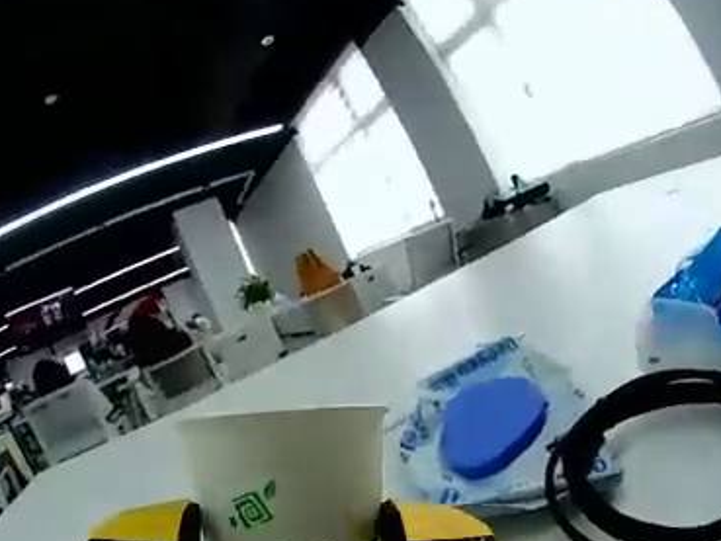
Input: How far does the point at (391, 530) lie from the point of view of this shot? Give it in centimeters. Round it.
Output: 9 cm
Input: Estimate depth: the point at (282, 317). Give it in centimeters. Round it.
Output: 331 cm
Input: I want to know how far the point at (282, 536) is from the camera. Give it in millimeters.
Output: 91 mm
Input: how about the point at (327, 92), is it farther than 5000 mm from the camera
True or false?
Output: false
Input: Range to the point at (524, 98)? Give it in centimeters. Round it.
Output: 244 cm
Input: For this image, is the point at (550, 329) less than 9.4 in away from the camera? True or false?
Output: false
